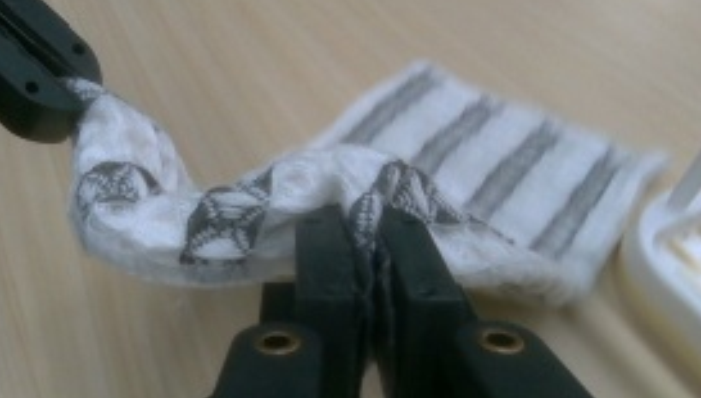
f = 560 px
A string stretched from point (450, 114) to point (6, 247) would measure 22.2 centimetres.
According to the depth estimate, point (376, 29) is 34.5 centimetres from the camera.
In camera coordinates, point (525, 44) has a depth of 34.3 centimetres.
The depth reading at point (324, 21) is 34.8 centimetres.
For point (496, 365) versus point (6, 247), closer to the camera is point (496, 365).
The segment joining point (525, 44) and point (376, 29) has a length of 8.9 centimetres.
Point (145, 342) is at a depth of 20.5 centimetres.
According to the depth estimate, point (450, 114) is 29.8 centimetres from the camera.
